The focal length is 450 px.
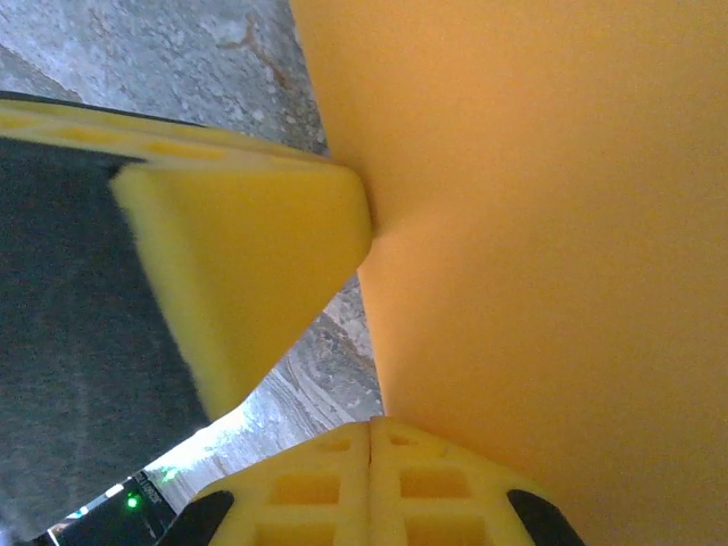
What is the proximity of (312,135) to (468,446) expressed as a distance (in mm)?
65

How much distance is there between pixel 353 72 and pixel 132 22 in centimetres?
7.4

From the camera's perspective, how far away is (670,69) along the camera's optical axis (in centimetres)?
4.4

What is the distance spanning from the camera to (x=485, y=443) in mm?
80

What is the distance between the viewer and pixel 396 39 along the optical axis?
6.1cm

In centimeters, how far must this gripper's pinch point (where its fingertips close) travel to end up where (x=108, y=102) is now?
12.5

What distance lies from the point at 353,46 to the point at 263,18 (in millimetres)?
23

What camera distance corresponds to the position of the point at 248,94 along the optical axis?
0.290ft

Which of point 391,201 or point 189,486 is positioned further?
point 189,486

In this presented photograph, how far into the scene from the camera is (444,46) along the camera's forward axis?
5.7cm

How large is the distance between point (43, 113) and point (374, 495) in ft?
0.231

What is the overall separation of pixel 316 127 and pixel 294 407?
85 millimetres

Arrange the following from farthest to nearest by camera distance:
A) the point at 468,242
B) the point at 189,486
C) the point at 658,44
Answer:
the point at 189,486 > the point at 468,242 > the point at 658,44

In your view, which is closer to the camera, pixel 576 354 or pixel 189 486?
pixel 576 354

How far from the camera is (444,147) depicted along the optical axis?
0.063 metres

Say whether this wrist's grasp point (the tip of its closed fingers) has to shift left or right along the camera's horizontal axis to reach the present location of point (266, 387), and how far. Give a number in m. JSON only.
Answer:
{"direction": "left", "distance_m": 0.032}

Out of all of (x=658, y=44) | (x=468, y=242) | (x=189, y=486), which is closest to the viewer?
(x=658, y=44)

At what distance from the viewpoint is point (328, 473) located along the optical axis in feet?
0.230

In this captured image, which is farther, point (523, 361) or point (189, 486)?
point (189, 486)

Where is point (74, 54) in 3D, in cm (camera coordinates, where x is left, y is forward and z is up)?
(9.0, 13.7, 6.8)

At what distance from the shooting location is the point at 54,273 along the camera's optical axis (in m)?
0.044

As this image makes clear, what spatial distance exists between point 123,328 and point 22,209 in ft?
0.048

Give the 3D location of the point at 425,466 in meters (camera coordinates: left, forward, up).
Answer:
(-0.010, 0.071, -0.031)

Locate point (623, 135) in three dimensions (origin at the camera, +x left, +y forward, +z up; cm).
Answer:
(-2.8, 4.9, 1.5)

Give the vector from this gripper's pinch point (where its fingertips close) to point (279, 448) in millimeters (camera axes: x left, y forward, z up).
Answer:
(31, 58, -25)

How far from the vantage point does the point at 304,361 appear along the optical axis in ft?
0.380

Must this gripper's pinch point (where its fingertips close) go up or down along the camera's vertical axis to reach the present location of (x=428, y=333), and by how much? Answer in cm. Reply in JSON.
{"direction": "up", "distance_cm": 2.5}
